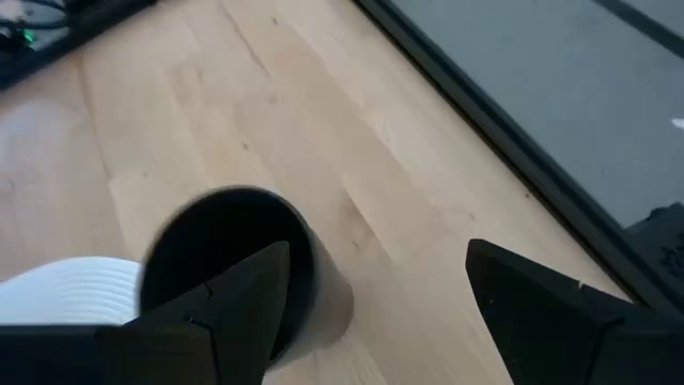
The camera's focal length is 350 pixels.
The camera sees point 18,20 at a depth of 39.3 cm.
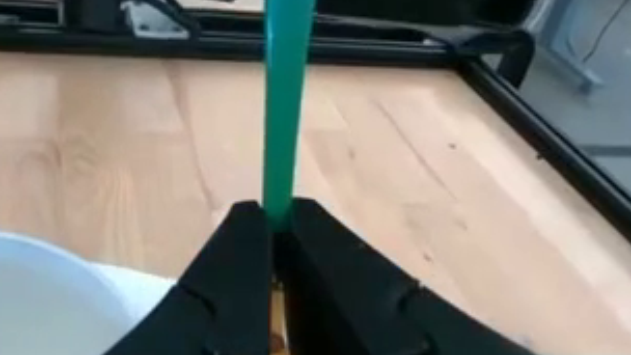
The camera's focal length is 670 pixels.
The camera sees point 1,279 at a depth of 27.4 cm.
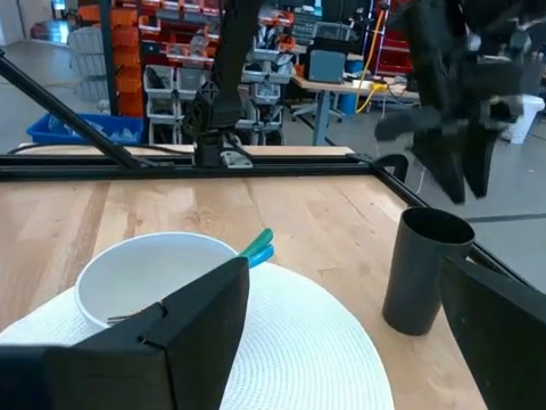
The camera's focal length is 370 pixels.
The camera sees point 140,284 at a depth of 40.4 cm.
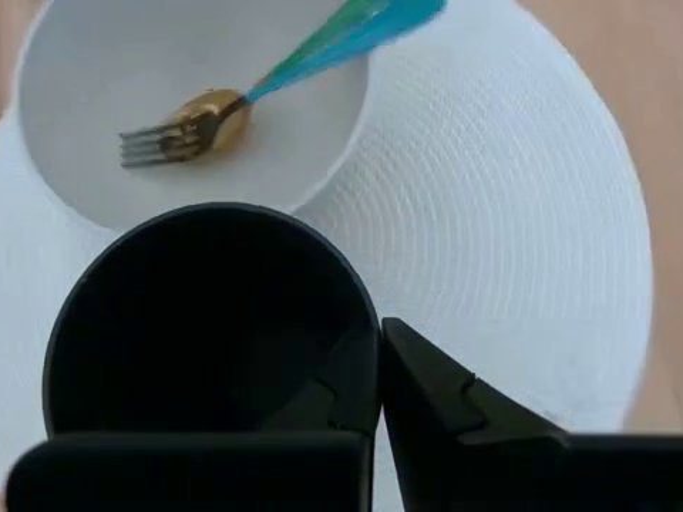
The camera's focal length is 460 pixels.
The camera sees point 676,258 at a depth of 22.3 cm.
